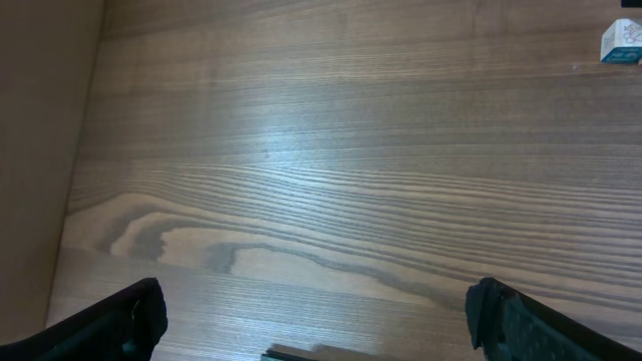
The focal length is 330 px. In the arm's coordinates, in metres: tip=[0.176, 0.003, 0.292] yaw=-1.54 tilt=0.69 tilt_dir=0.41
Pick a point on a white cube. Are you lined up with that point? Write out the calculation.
White cube: pixel (623, 35)
Going straight down, the gripper lands at: (396, 254)
Offset right in the picture ≈ 0.231 m
Offset up in the picture ≈ 0.219 m
Picture right, in the arm's axes = (cos(yaw), sin(yaw)) = (cos(-1.54), sin(-1.54)) = (0.031, -1.000)
Picture up, in the arm's axes = (-sin(yaw), cos(yaw)) = (1.000, 0.031)
Move = offset right × picture right + offset up × picture up = 0.231 × (0.031, -1.000) + 0.219 × (1.000, 0.031) = (0.226, -0.224) m
Target = tip + move = (0.176, 0.003) + (0.226, -0.224) = (0.402, -0.221) m
Distance to move = √(0.226² + (-0.224)²) = 0.318 m
Lined up (within 0.02 m)? 0.318 ≥ 0.02, so no
